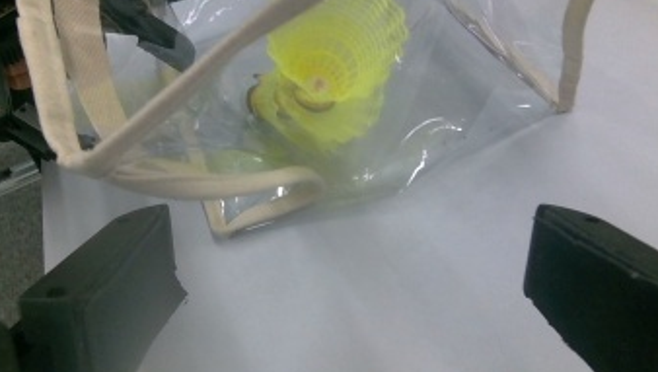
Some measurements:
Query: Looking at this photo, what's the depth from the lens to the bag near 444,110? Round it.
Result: Approximately 30 cm
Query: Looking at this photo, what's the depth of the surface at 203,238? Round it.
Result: Approximately 26 cm
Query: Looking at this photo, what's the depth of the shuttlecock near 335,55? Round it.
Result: Approximately 22 cm
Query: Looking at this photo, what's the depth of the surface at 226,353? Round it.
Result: Approximately 22 cm
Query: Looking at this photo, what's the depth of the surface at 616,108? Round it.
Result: Approximately 29 cm
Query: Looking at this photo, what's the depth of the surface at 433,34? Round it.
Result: Approximately 35 cm
